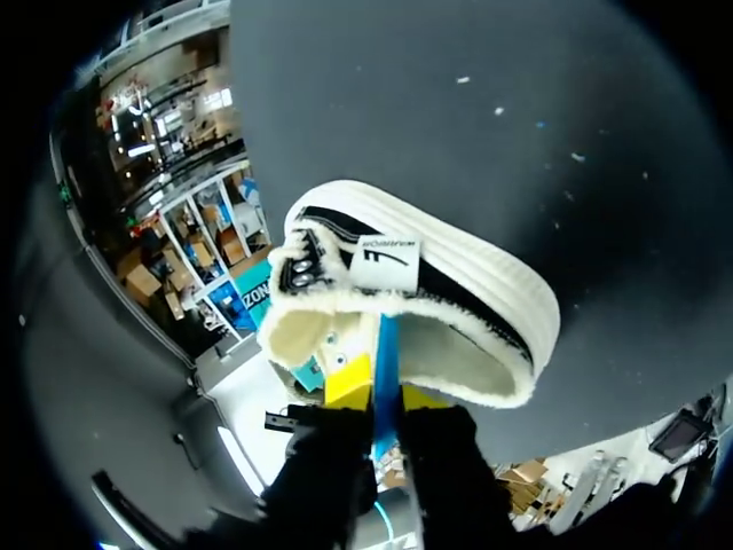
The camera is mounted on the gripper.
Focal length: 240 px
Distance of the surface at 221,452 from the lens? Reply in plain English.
The distance between the lens and the surface at 221,452 is 246.4 cm.
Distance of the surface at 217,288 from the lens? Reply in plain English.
The distance between the lens and the surface at 217,288 is 249.1 cm.
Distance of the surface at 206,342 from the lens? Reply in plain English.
The distance between the lens and the surface at 206,342 is 327.4 cm.
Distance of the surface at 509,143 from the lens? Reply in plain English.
The distance between the lens and the surface at 509,143 is 8.1 cm.
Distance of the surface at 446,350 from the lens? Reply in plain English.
The distance between the lens and the surface at 446,350 is 14.5 cm.
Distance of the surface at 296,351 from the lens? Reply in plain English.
The distance between the lens and the surface at 296,351 is 15.4 cm.
